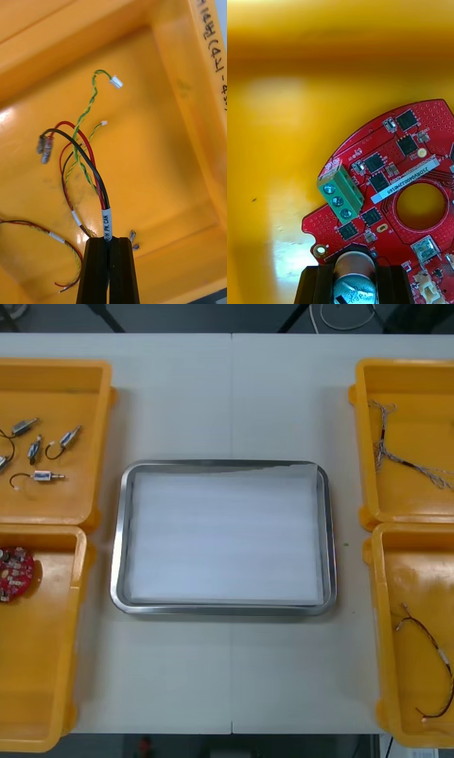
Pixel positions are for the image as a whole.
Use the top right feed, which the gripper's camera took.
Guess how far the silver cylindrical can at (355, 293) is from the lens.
roughly 0.10m
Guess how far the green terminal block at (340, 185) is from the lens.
roughly 0.10m
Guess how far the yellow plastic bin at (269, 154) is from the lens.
roughly 0.11m
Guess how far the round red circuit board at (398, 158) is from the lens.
roughly 0.11m
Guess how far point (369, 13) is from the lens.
roughly 0.09m
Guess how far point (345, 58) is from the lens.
roughly 0.10m
